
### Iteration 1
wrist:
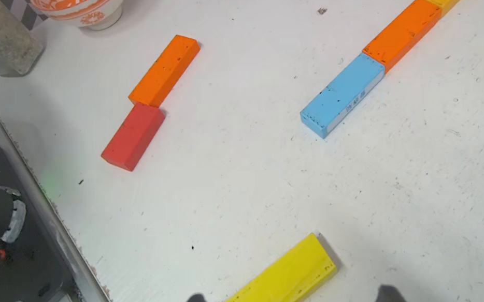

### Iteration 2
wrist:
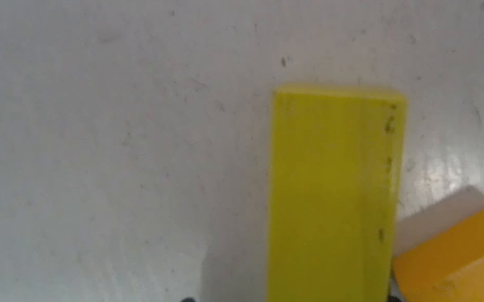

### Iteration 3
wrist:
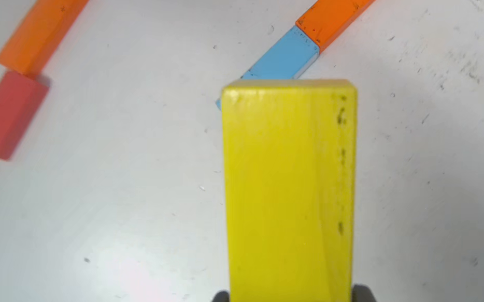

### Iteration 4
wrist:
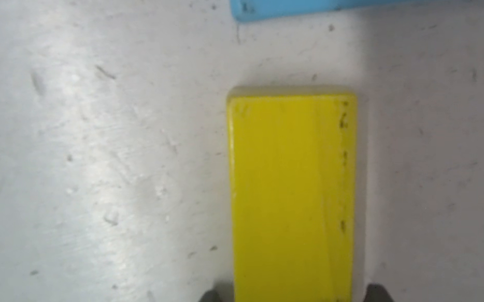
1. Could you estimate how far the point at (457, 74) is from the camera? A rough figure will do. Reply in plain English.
From the lens, the point at (457, 74) is about 9 cm away.
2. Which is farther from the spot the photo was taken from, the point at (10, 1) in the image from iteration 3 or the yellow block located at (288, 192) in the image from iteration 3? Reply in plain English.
Of the point at (10, 1) in the image from iteration 3 and the yellow block located at (288, 192) in the image from iteration 3, the one farther from the camera is the point at (10, 1) in the image from iteration 3.
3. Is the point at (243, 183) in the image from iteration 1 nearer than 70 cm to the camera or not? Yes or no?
Yes.
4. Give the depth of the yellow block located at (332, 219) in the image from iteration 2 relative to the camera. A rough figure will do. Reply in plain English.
The scene depth at the yellow block located at (332, 219) in the image from iteration 2 is 7 cm.
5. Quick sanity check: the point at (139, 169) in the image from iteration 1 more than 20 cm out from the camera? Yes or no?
Yes.
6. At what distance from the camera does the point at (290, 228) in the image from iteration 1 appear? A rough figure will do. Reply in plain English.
The estimated depth of the point at (290, 228) in the image from iteration 1 from the camera is 27 cm.
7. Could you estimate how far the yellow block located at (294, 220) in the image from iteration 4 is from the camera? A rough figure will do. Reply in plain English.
The z-distance from the camera to the yellow block located at (294, 220) in the image from iteration 4 is 8 cm.
